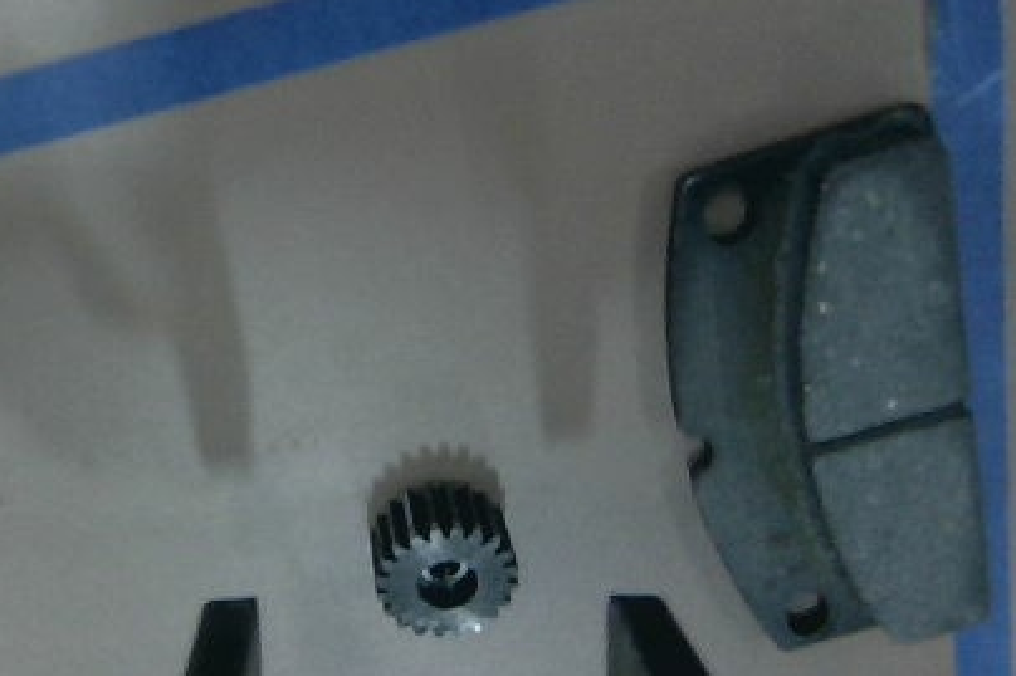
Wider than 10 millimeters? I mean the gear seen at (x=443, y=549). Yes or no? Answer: Yes.
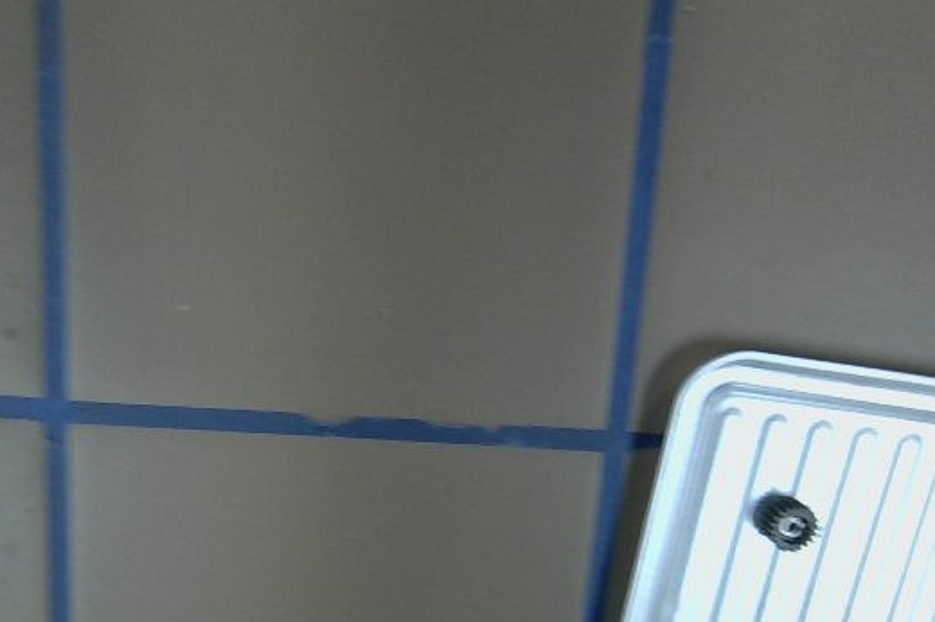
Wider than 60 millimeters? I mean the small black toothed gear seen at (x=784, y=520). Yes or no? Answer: No.
